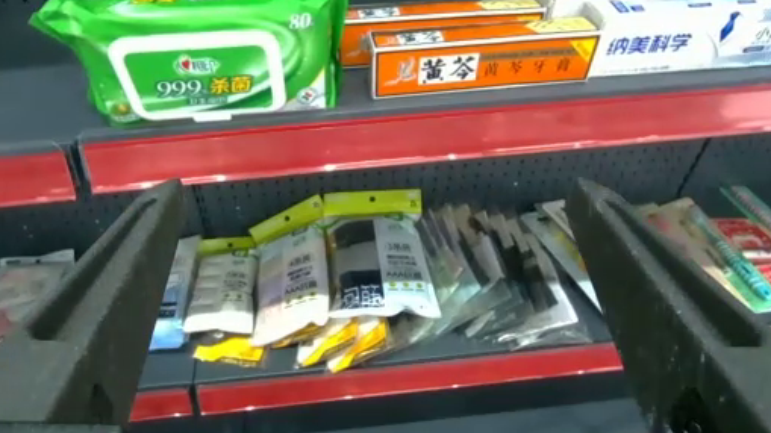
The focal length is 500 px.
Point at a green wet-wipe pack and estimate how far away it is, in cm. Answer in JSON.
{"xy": [206, 46], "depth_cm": 33.9}
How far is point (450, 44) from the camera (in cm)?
39.6
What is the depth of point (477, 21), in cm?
42.3
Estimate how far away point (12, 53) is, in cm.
52.3
